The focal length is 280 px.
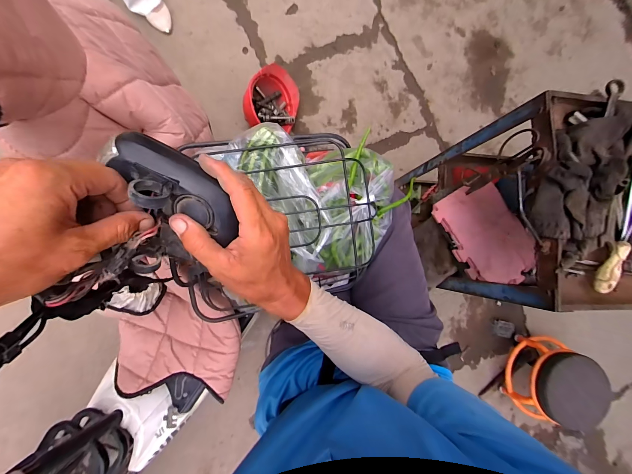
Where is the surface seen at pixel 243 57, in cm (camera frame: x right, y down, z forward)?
(-30.9, -76.7, 117.2)

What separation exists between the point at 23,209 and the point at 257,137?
0.945 feet

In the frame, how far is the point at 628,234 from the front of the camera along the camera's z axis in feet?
1.68

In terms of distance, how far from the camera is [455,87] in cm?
126.7

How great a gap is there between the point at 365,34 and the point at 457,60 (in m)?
0.45

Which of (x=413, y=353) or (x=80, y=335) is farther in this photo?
(x=80, y=335)

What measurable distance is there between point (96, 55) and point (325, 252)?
0.43 metres

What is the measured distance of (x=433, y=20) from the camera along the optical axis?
129.3 cm

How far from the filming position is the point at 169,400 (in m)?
0.74

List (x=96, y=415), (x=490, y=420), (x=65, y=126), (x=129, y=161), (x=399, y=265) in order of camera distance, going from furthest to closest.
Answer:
(x=96, y=415) → (x=399, y=265) → (x=65, y=126) → (x=490, y=420) → (x=129, y=161)

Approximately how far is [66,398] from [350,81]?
5.327ft

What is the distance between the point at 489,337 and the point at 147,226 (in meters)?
1.40

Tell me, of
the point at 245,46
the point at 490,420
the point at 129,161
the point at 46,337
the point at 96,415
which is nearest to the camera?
the point at 129,161

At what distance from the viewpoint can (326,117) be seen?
1.22 metres

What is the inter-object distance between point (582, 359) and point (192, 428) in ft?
4.65

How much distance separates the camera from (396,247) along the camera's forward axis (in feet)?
1.75

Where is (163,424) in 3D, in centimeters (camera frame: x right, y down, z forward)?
(-40.2, 49.6, 72.7)

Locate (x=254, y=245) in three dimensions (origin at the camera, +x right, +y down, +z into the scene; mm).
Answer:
(-55, 7, 246)

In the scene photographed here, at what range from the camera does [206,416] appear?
3.403 ft

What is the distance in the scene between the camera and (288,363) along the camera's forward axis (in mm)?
534

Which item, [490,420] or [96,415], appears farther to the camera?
[96,415]

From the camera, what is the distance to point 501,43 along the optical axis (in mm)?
1311

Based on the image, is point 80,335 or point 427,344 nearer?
point 427,344
